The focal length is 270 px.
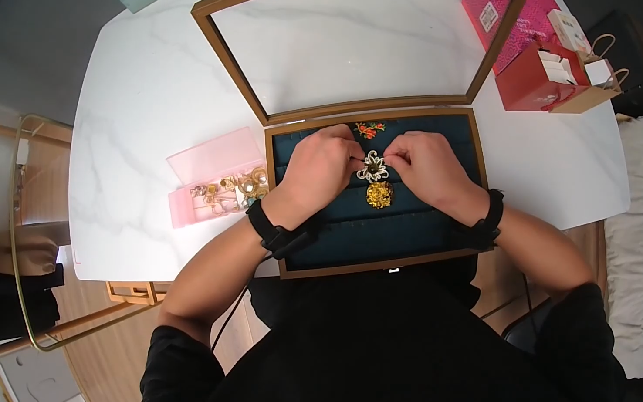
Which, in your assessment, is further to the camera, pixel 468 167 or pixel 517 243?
pixel 468 167

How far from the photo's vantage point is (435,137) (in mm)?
316

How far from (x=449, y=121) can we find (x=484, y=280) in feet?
3.16

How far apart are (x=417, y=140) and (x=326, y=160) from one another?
119mm

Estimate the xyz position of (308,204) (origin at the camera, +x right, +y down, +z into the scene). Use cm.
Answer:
(-1.6, 0.5, 32.5)

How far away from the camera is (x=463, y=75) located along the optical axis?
1.358ft

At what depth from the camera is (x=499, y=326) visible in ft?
3.09

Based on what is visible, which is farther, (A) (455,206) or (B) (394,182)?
(B) (394,182)

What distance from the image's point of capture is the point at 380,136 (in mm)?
412

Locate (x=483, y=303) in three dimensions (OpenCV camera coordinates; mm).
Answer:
(731, 462, 989)

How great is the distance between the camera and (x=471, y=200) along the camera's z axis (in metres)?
0.29

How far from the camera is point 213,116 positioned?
470 millimetres

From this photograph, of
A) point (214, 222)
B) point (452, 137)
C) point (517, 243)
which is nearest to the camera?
point (517, 243)

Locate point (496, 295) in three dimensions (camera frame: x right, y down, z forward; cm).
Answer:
(81.8, 44.0, 100.4)

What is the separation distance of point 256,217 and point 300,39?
1.146 feet

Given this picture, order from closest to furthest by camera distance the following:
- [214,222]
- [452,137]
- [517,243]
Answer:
[517,243] → [452,137] → [214,222]

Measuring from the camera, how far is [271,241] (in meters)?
0.32

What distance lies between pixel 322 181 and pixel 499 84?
0.40 m

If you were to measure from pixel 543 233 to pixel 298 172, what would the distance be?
32.6cm

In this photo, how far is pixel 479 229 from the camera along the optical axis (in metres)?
0.34

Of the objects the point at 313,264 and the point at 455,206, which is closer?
the point at 455,206

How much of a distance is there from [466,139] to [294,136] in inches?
11.30

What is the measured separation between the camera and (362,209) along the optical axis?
406 millimetres
